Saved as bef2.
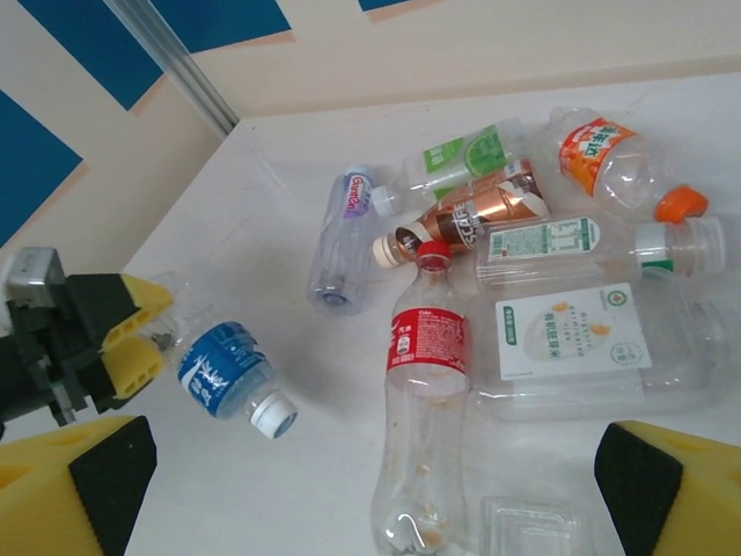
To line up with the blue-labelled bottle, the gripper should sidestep left.
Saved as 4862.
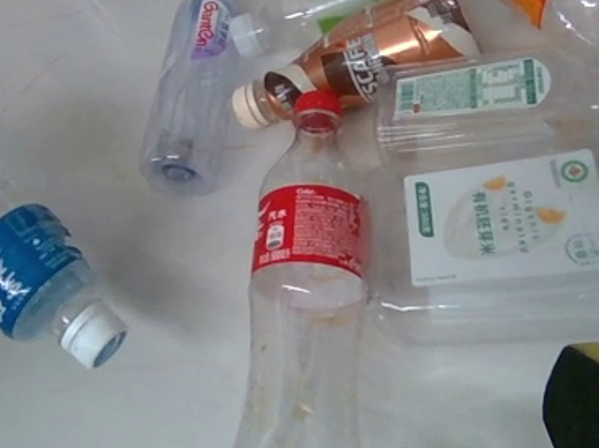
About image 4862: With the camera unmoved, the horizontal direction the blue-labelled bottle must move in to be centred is right.
